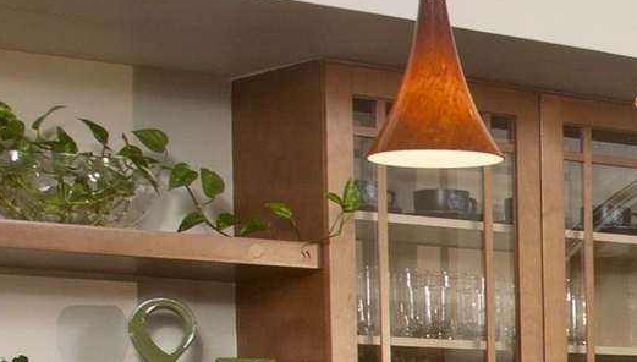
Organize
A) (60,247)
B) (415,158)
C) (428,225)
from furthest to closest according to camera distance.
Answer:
(428,225) > (60,247) > (415,158)

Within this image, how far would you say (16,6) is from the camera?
2725 millimetres

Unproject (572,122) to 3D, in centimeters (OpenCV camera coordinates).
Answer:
(54, -12, 347)

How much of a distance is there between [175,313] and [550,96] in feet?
3.01

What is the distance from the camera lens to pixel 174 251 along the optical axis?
2855 millimetres

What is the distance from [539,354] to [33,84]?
1161mm

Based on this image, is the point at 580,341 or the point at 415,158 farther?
the point at 580,341

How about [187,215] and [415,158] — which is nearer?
[415,158]

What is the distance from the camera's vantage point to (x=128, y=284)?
3.13 metres

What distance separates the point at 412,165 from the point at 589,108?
4.45ft

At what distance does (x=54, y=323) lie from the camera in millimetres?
3021

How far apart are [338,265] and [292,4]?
542mm

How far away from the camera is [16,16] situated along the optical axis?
110 inches

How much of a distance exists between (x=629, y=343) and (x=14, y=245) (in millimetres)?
1472

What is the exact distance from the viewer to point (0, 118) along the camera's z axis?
9.50ft

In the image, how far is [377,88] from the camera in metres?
3.16

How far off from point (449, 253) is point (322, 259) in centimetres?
33

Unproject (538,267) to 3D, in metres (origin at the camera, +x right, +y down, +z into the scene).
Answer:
(0.45, 0.18, 3.37)

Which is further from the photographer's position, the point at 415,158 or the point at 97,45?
the point at 97,45

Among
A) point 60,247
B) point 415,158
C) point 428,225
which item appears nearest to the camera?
point 415,158

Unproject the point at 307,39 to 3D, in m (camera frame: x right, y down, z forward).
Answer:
(-0.02, -0.26, 2.98)

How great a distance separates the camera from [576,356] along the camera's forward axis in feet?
11.2

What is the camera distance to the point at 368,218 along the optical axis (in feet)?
10.2
